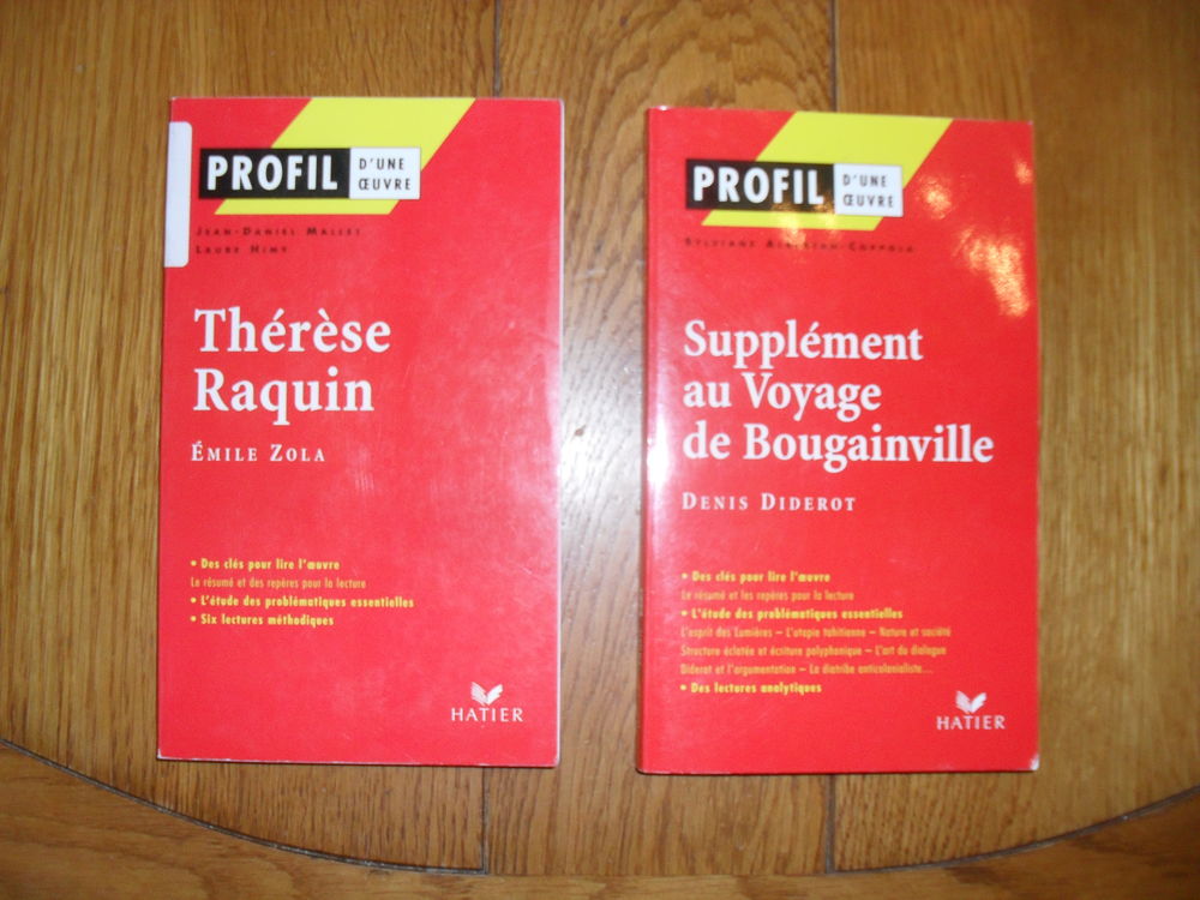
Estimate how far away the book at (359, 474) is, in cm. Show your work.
Edges: (363, 97), (355, 763)
Physical size ≈ 18.2 cm
Size in the image = √((363 - 355)² + (763 - 97)²) = 666 px
Focal length ≈ 1210 px
Distance from the camera = focal length · physical size / size in the image = 1210 · 18.2 / 666 = 33.1 cm
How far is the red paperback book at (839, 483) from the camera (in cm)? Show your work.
Edges: (839, 114), (835, 773)
Physical size ≈ 18.2 cm
Size in the image = √((839 - 835)² + (773 - 114)²) = 659 px
Distance from the camera = focal length · physical size / size in the image = 1210 · 18.2 / 659 = 33.4 cm
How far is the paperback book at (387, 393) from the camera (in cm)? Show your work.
Edges: (362, 98), (357, 764)
Physical size ≈ 18.2 cm
Size in the image = √((362 - 357)² + (764 - 98)²) = 666 px
Distance from the camera = focal length · physical size / size in the image = 1210 · 18.2 / 666 = 33.1 cm
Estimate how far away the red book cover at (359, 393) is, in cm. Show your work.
Edges: (363, 98), (359, 763)
Physical size ≈ 18.2 cm
Size in the image = √((363 - 359)² + (763 - 98)²) = 665 px
Distance from the camera = focal length · physical size / size in the image = 1210 · 18.2 / 665 = 33.1 cm
